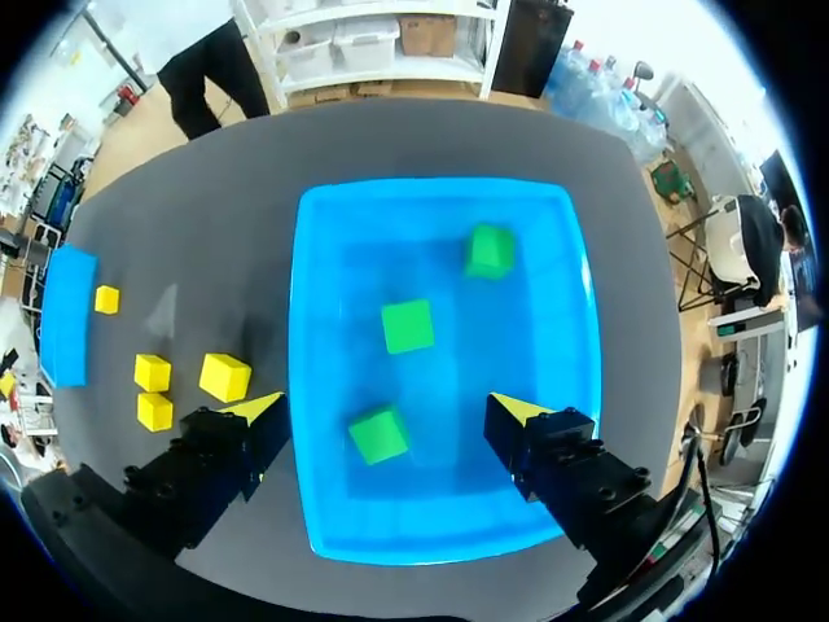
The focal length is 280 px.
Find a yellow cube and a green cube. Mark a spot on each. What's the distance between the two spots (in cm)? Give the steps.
Yellow cube: at (226, 376), depth ≈ 17.2 cm
Green cube: at (407, 320), depth ≈ 17.0 cm
Gap in the image plane ≈ 14.3 cm
Depth gap = 17.2 − 17.0 = 0.2 cm
Distance = √(gap in the image plane² + depth gap²) = √(14.3² + 0.2²) = 14.3 cm
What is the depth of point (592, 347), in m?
0.124
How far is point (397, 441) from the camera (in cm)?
15.4
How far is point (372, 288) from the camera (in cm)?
20.5
